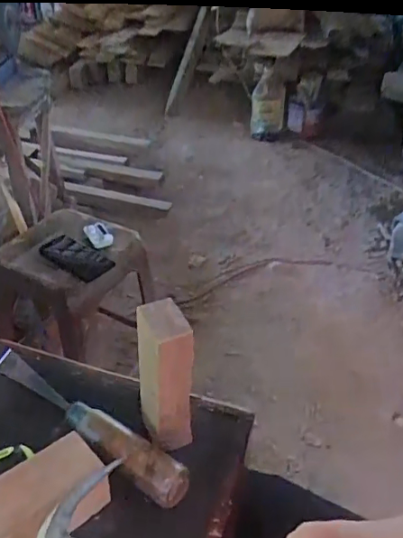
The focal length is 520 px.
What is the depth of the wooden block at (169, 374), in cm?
41.1
